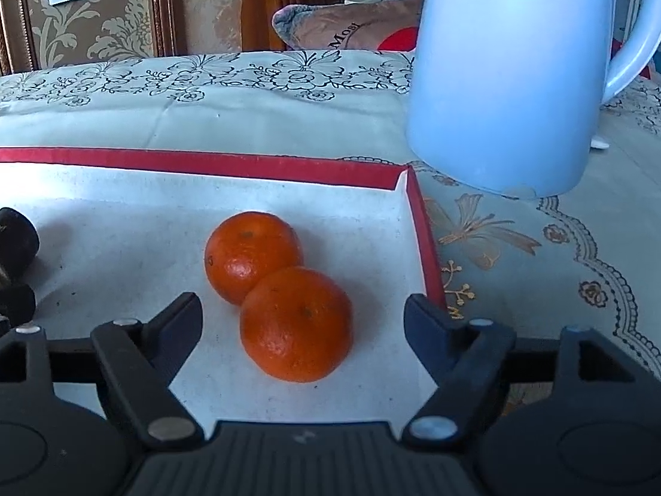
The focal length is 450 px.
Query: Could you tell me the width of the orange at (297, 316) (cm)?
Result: I'd say 4.2cm.
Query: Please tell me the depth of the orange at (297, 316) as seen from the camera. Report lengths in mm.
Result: Around 152mm.
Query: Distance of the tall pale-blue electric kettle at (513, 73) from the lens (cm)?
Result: 25.1cm from the camera.
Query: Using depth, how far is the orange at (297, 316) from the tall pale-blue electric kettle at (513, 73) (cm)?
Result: It comes to 20.4cm.
